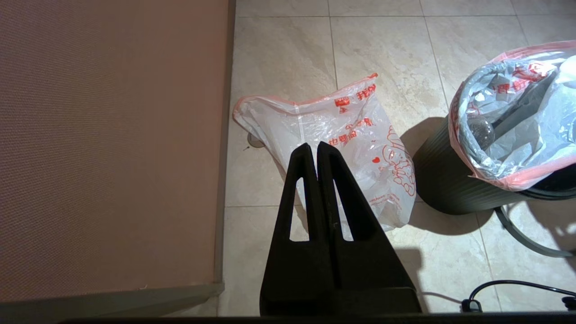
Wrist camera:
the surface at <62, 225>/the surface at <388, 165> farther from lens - The surface at <388, 165>
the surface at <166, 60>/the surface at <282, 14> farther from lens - The surface at <282, 14>
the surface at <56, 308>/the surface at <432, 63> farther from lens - The surface at <432, 63>
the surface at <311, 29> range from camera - 94.9 cm
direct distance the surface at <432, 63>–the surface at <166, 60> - 81.8 cm
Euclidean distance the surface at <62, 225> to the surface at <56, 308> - 5.6 cm
